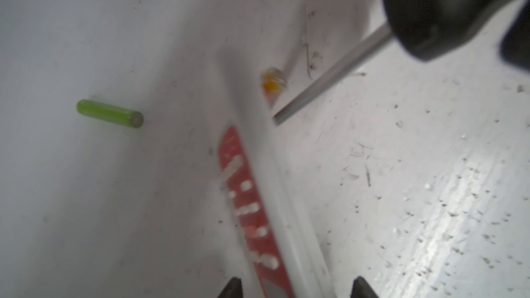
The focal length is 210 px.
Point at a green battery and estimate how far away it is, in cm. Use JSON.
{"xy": [105, 112], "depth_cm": 13.8}
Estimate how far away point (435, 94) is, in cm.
11.5
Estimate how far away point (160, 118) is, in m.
0.140
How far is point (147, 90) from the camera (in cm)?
14.3
